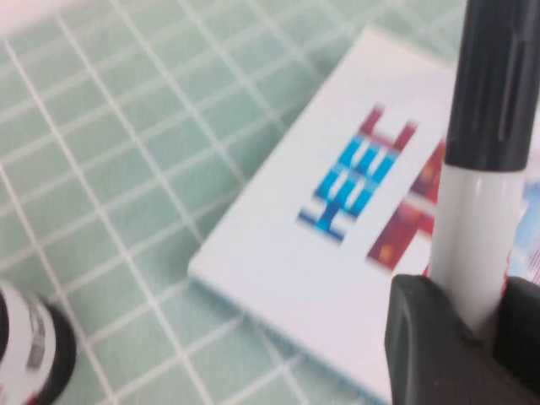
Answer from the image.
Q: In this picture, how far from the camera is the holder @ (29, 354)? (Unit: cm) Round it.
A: 28 centimeters from the camera.
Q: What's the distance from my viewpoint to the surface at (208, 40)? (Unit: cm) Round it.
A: The camera is 47 centimeters from the surface at (208, 40).
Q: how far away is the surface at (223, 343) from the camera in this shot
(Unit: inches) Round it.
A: 14 inches or so.
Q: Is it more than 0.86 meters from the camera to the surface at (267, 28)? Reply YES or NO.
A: NO
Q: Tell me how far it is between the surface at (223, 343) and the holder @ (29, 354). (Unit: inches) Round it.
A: Somewhere around 5 inches.
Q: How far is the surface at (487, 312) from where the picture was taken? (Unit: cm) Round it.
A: About 10 centimeters.
